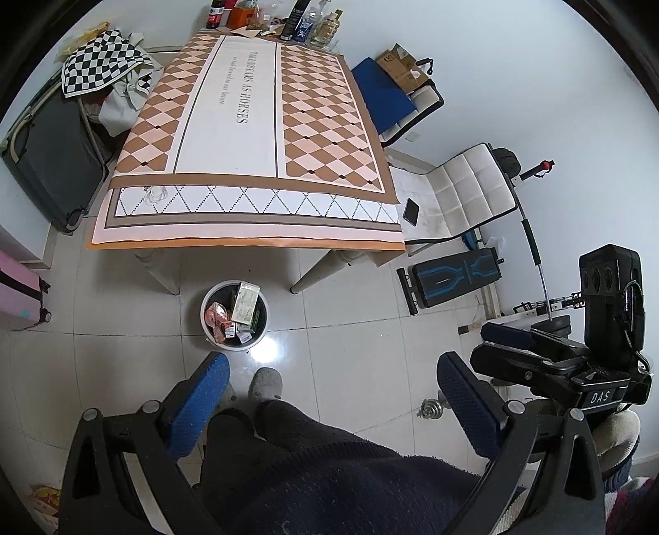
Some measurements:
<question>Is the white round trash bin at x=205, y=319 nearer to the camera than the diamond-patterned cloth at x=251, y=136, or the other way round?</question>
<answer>The diamond-patterned cloth.</answer>
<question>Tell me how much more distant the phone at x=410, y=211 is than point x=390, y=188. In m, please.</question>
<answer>0.495 m.</answer>
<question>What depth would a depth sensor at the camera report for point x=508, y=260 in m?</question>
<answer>1.909 m.</answer>
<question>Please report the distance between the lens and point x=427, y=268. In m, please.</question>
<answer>1.615 m.</answer>
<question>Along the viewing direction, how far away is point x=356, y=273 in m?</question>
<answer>1.466 m.</answer>
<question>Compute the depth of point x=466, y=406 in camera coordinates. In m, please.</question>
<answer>0.083 m.</answer>
